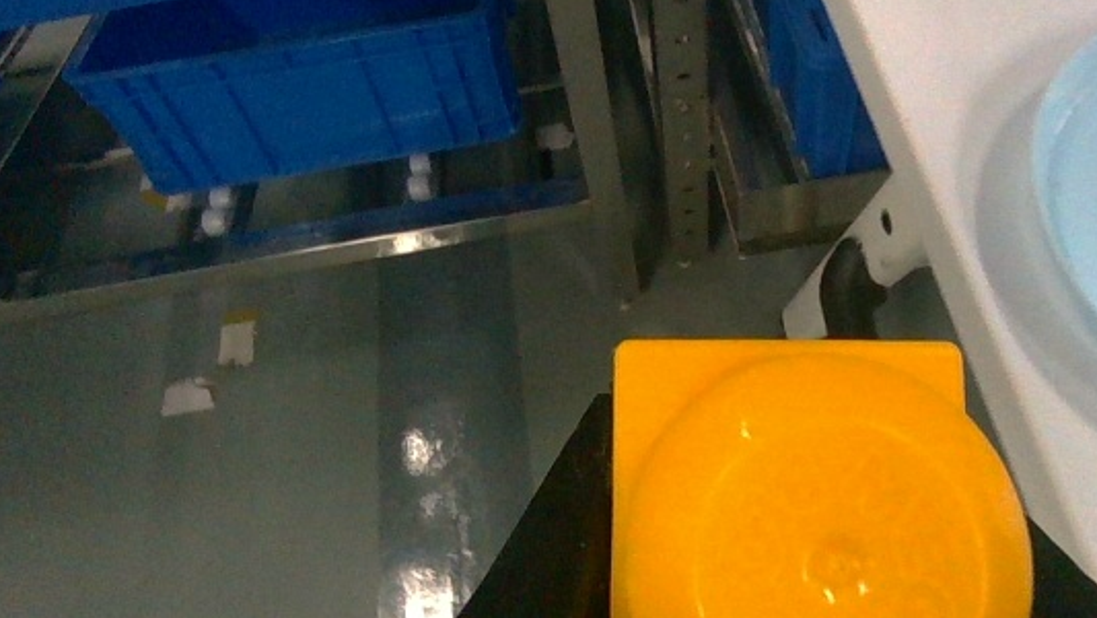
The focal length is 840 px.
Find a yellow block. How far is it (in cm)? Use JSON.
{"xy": [822, 542], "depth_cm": 6.2}
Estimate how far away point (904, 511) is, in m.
0.06
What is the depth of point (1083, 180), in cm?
29.6
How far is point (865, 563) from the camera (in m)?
0.06
